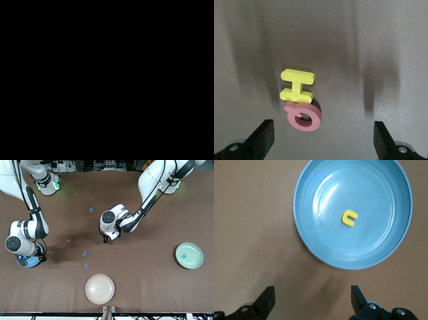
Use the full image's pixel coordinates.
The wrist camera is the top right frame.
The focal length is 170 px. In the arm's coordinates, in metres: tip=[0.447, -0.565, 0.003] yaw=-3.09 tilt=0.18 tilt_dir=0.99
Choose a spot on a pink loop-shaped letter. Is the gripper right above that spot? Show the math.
Pink loop-shaped letter: pixel (303, 117)
Where the gripper would land: (325, 123)
Error right in the image ≈ -0.022 m
Error up in the image ≈ 0.009 m
Image right, in the arm's axes = (cos(yaw), sin(yaw)) = (cos(-3.09), sin(-3.09)) = (-0.999, -0.052)
Image up, in the arm's axes = (-sin(yaw), cos(yaw)) = (0.052, -0.999)
Move = error right × image right + error up × image up = -0.022 × (-0.999, -0.052) + 0.009 × (0.052, -0.999) = (0.022, -0.008) m
Goal = tip + move = (0.447, -0.565) + (0.022, -0.008) = (0.469, -0.573) m
Distance to move = √(0.022² + (-0.008)²) = 0.023 m
Lined up (within 0.02 m)? 0.023 ≥ 0.02, so no
